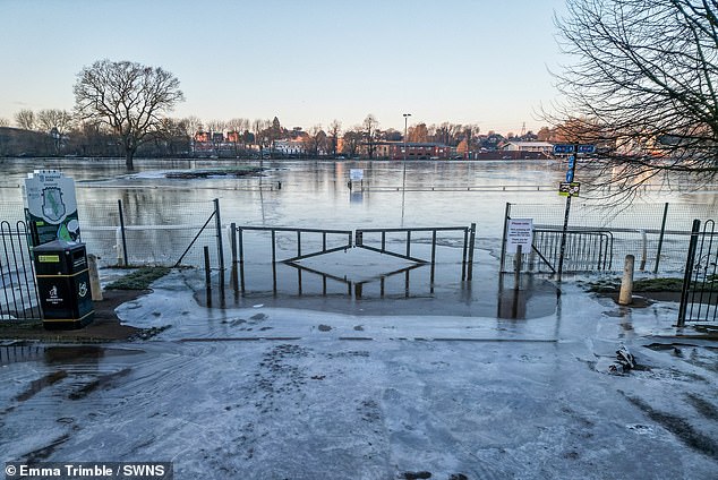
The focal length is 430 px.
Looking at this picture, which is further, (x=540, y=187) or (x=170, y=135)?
(x=170, y=135)

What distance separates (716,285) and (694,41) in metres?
5.18

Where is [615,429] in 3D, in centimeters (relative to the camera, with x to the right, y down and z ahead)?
(262, 194, 444)

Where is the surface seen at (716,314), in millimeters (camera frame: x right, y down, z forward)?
(6368, 1322, 7734)

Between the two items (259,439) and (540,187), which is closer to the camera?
(259,439)

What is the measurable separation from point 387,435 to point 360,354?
181cm

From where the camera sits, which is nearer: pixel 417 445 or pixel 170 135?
pixel 417 445

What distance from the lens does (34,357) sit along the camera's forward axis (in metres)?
5.95

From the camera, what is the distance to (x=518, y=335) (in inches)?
269

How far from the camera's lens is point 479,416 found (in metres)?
4.64

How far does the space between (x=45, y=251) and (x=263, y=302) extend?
11.5 feet

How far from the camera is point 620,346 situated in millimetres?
6406

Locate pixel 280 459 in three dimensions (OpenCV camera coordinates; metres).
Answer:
(-0.71, 1.97, 3.91)

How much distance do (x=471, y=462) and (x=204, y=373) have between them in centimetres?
340

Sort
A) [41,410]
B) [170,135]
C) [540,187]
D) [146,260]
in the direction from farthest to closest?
[170,135] → [540,187] → [146,260] → [41,410]

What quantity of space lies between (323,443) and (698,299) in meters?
8.43

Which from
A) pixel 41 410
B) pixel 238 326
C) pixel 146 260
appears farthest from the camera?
pixel 146 260

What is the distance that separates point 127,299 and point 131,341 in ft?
6.85

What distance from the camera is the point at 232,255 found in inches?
422

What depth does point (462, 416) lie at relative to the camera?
4648 millimetres

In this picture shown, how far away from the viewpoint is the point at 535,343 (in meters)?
6.56

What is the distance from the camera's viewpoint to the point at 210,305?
8.05 metres

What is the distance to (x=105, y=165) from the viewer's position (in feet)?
243
